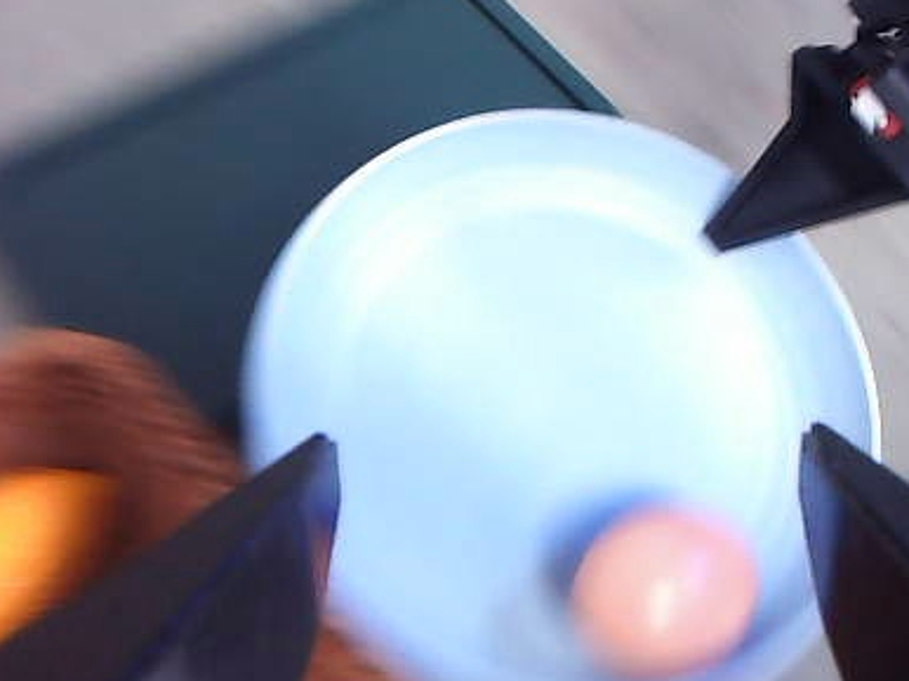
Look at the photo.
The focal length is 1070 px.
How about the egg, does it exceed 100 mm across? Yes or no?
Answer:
No
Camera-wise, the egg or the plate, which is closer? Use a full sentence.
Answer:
Comparing the egg with the plate, the nearer to the camera is the egg.
